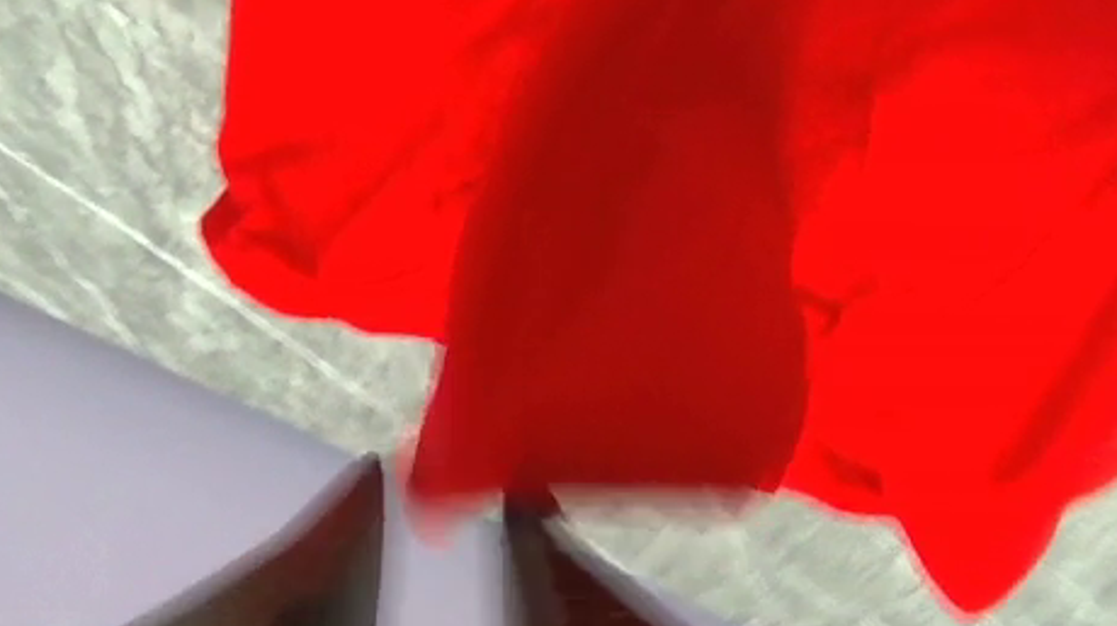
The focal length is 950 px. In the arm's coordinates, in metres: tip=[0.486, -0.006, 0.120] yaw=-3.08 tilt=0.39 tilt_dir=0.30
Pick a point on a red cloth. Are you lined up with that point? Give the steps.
Red cloth: pixel (792, 134)
Where the gripper would land: (458, 451)
Gap right in the image ~ 0.034 m
Gap up in the image ~ -0.004 m
Image right, in the arm's axes = (cos(yaw), sin(yaw)) = (cos(-3.08), sin(-3.08)) = (-0.998, -0.062)
Image up, in the arm's axes = (-sin(yaw), cos(yaw)) = (0.062, -0.998)
Move = gap right * image right + gap up * image up = 0.034 * (-0.998, -0.062) + (-0.004) * (0.062, -0.998) = (-0.034, 0.002) m
Goal = tip + move = (0.486, -0.006) + (-0.034, 0.002) = (0.452, -0.004) m
Length of the move = sqrt((-0.034)**2 + 0.002**2) = 0.034 m
Lined up (within 0.02 m)? 0.034 >= 0.02, so no
